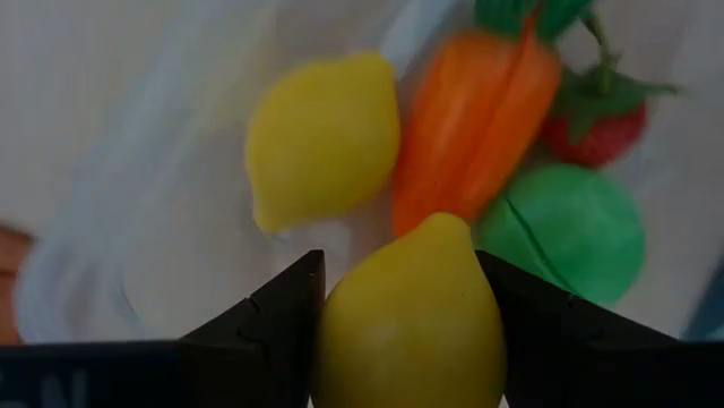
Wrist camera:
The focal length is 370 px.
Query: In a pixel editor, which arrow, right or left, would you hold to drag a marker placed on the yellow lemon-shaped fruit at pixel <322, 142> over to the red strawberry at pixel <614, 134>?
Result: right
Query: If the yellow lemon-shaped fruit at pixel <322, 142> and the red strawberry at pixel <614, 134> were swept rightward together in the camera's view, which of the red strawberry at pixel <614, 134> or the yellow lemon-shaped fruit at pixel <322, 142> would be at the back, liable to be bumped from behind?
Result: the yellow lemon-shaped fruit
